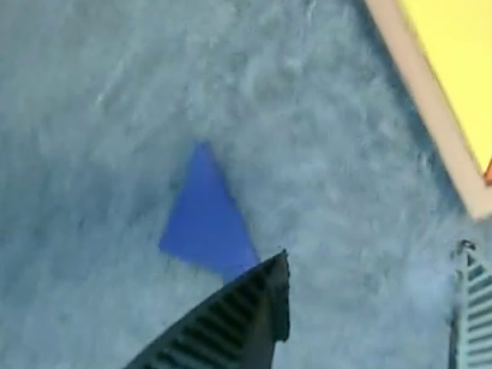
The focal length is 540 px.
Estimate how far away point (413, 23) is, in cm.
19.2
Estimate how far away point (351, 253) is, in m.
0.21
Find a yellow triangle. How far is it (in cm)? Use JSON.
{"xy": [478, 12], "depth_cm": 18.9}
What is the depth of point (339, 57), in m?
0.20
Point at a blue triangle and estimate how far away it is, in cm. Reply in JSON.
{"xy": [205, 231], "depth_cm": 22.0}
